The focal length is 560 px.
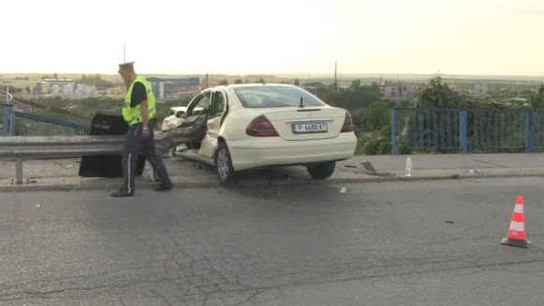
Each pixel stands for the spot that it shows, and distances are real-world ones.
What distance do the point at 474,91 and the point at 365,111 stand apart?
373 centimetres

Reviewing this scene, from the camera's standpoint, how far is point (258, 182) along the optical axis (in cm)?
861

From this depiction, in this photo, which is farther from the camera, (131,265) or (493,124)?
(493,124)

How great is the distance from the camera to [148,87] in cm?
766

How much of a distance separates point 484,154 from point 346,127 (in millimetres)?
6434

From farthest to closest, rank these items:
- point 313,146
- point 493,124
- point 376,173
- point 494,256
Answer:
point 493,124 > point 376,173 > point 313,146 > point 494,256

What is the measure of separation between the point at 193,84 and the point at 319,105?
4.12 metres

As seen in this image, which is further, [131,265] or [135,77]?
[135,77]

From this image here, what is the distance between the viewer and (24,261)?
4755 mm

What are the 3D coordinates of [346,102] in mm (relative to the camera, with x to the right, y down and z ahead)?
(1974, -1338, 14904)

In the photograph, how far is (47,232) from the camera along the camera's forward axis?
5.68 m

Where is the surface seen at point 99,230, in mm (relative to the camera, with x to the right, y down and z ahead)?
(-1797, 806, 5787)

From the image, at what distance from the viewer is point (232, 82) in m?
9.85

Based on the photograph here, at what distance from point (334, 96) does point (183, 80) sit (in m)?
3.67

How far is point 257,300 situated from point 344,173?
5846mm

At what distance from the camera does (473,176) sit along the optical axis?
33.1 feet

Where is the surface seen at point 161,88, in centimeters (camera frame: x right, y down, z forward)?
(-194, -113, 974)

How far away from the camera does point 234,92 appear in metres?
8.41

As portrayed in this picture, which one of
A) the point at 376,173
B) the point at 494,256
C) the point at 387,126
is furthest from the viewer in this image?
the point at 387,126

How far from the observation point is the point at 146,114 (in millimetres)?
7456

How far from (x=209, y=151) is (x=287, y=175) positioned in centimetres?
140

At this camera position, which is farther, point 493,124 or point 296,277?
point 493,124

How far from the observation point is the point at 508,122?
1402cm
